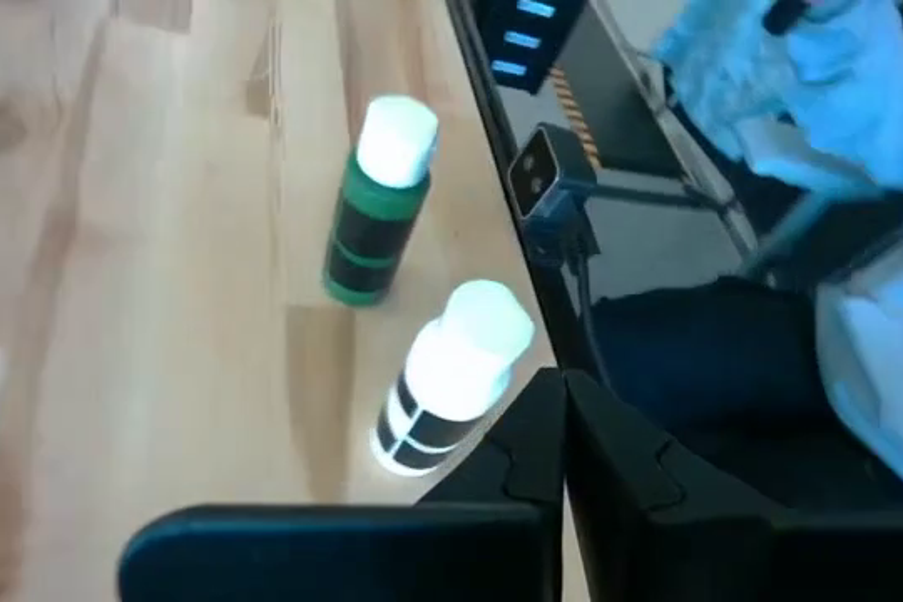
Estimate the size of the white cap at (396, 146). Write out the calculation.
Real size ≈ 3.4 cm
Opposite edges: (386, 184), (410, 97)
Size in pixels = √((410 − 386)² + (184 − 97)²) = 90 px
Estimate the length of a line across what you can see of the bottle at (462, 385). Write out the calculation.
Real size ≈ 3.3 cm
Opposite edges: (407, 358), (495, 402)
Size in pixels = √((495 − 407)² + (402 − 358)²) = 98 px
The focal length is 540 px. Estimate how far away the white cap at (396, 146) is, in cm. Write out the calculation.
Distance from the camera = focal length × real size ÷ size in pixels = 540 × 3.4 ÷ 90 = 20.4 cm
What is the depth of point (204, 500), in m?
0.19
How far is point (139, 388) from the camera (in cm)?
20.4
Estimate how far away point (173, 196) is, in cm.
25.5
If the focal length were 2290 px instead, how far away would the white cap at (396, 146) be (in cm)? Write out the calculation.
Distance from the camera = focal length × real size ÷ size in pixels = 2290 × 3.4 ÷ 90 = 86.5 cm
